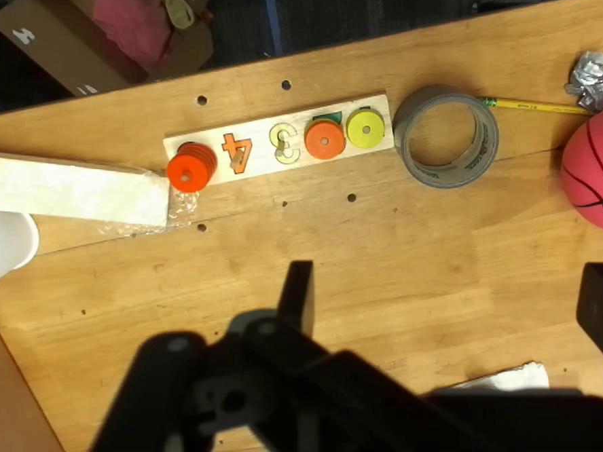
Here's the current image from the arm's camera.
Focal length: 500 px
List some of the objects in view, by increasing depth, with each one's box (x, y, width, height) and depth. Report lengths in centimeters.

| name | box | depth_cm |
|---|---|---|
| orange ring | [166, 143, 51, 50] | 43.0 |
| orange ring | [304, 119, 42, 41] | 46.7 |
| yellow ring | [346, 109, 39, 40] | 47.0 |
| wooden plank | [163, 94, 231, 91] | 47.2 |
| gray duct tape roll | [392, 85, 107, 104] | 48.9 |

